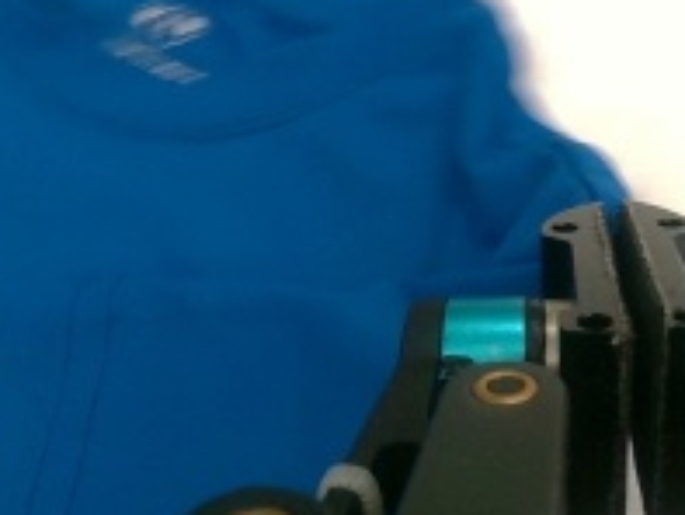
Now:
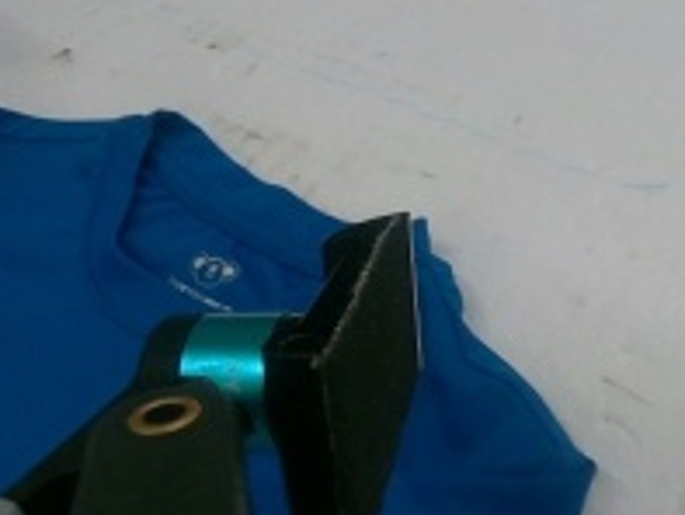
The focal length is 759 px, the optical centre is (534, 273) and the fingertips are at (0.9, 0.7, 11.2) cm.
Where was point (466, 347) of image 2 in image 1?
[511, 127]
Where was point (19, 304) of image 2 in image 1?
out of view
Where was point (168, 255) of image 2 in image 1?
[103, 9]
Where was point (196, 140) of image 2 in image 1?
out of view
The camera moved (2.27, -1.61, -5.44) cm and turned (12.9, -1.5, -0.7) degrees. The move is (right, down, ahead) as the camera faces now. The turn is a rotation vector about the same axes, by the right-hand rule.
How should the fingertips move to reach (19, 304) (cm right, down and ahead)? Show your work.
In image 1: out of view, so can't triangulate
Estimated depth ~ 23.8 cm
Right of the camera ~ -16.3 cm
Down from the camera ~ 1.0 cm
Offset = (right, down, depth) - fingertips = (-16.3, 1.0, 23.8) - (0.9, 0.7, 11.2) = (-17.2, 0.3, 12.6) cm
Would closing now pinch that exact spot? no
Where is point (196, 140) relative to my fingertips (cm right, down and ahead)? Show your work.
In image 1: out of view, so can't triangulate
Estimated depth ~ 27.5 cm
Right of the camera = (x - centre x) * depth / focal length = (196 - 534) * 27.5 / 759 = -12.2 cm
Down from the camera = (y - centre y) * depth / focal length = (140 - 273) * 27.5 / 759 = -4.8 cm
Offset = (right, down, depth) - fingertips = (-12.2, -4.8, 27.5) - (0.9, 0.7, 11.2) = (-13.1, -5.5, 16.3) cm
Would closing now pinch that exact spot? no
